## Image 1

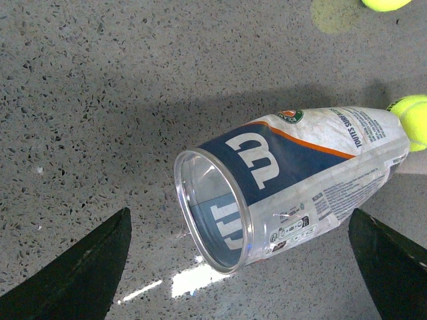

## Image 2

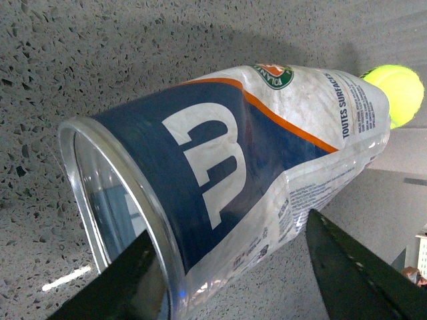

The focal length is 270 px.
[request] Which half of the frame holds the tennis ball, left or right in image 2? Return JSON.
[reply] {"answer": "right"}
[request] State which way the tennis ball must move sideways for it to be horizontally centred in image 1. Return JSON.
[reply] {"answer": "left"}
